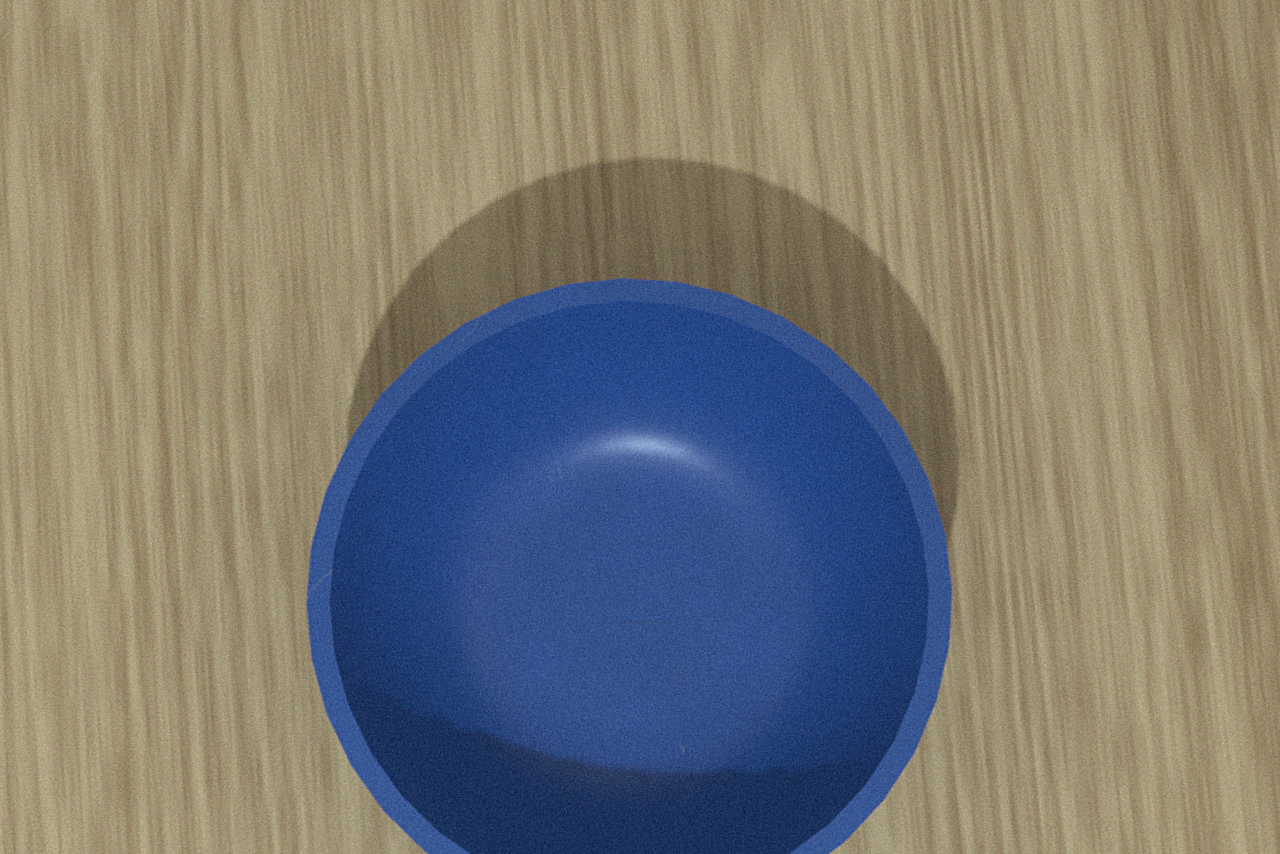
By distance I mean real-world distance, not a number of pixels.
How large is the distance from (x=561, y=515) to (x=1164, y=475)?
0.279ft

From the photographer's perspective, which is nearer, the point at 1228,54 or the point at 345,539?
the point at 345,539

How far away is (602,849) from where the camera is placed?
33.8 centimetres

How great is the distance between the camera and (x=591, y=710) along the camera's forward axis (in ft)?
1.151

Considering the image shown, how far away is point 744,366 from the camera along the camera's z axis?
0.342 metres

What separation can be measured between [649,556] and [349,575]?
0.044 metres

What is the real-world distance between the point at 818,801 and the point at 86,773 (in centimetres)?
10.2

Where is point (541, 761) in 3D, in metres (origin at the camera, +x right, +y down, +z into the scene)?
(-0.013, 0.046, 0.348)

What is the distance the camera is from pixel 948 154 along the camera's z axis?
1.198 feet

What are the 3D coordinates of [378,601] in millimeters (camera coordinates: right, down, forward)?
(-35, 23, 341)

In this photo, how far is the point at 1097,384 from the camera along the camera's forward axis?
361mm

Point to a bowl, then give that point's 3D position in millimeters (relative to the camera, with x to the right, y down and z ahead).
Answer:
(629, 583), at (-1, 22, 353)

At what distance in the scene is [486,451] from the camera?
0.350 metres

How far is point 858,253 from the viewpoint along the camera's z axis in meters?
0.363

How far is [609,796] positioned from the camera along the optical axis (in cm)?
34.6

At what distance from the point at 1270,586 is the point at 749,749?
0.077 m

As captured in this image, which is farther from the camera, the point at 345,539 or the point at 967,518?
the point at 967,518
